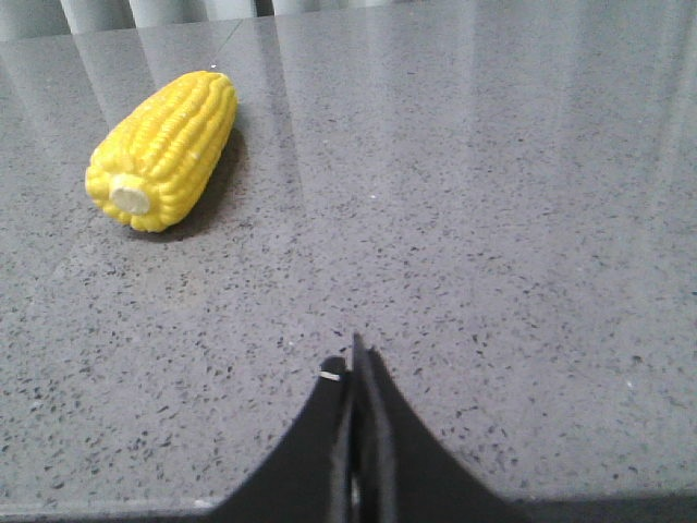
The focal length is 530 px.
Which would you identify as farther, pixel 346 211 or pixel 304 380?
pixel 346 211

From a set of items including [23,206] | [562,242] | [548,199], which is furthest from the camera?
[23,206]

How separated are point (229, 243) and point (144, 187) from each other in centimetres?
4.5

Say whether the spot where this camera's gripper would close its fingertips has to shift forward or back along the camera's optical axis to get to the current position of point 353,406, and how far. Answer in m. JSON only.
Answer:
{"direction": "back", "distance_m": 0.026}

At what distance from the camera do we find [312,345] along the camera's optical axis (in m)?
0.194

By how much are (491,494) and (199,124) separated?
25.2 cm

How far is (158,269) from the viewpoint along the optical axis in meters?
0.242

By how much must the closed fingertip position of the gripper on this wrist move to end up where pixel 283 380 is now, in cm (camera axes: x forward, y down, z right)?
(6.5, 1.3, -2.4)

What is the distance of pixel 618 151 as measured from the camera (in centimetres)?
29.3

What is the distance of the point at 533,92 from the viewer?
0.377 metres

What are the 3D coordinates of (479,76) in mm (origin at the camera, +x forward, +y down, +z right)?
(414, -132, 103)

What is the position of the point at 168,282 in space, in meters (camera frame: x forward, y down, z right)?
(0.233, 0.015, -0.076)

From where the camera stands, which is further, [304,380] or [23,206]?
[23,206]

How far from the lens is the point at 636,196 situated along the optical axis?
0.833 ft

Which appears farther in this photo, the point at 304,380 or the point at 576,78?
the point at 576,78

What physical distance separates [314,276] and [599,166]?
0.164 metres

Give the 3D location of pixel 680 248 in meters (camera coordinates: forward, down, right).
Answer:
(0.219, 0.000, 0.136)

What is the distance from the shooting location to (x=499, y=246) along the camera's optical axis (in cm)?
23.2

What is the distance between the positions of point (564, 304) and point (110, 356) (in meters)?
0.168

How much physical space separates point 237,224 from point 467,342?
0.133 meters

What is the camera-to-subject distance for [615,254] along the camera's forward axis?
0.220 m

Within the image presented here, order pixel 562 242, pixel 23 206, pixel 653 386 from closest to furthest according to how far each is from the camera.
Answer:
1. pixel 653 386
2. pixel 562 242
3. pixel 23 206

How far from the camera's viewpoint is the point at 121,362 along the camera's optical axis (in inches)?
7.70

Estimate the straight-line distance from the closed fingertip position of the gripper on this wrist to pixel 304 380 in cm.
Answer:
6.7

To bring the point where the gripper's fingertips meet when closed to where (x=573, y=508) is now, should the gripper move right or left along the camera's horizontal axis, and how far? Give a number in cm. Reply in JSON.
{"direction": "right", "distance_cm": 5.6}

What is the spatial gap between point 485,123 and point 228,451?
10.20 inches

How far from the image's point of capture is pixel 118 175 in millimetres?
242
